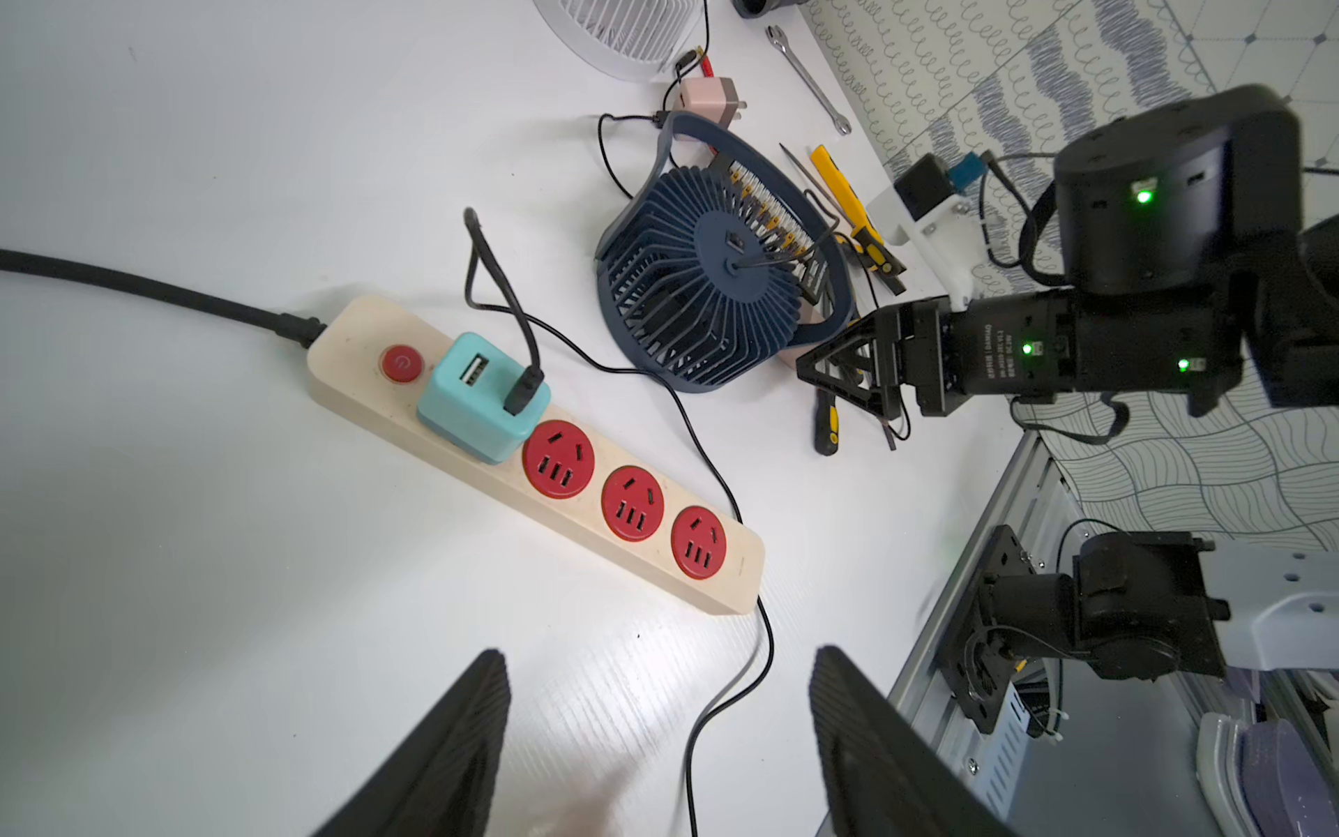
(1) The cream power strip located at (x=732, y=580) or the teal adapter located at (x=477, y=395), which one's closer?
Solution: the teal adapter
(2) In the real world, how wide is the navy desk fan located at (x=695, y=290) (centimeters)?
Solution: approx. 14.8 cm
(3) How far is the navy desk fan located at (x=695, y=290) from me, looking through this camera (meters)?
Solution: approx. 0.276 m
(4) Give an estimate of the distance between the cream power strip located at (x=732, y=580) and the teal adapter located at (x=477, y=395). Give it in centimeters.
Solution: approx. 17.1 cm
